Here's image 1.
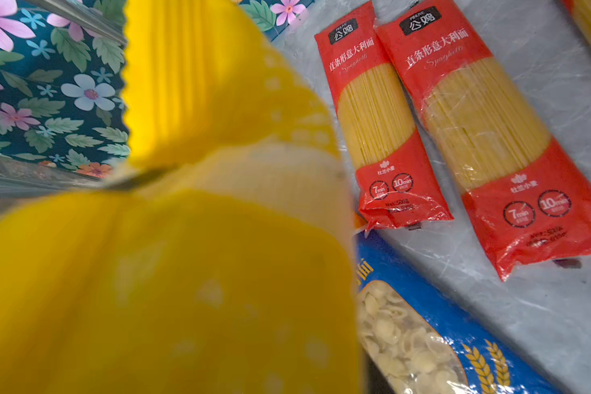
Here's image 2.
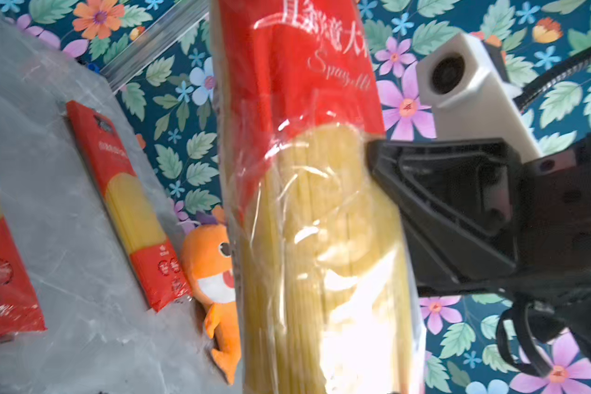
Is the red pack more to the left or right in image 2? left
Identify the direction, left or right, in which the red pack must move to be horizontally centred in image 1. left
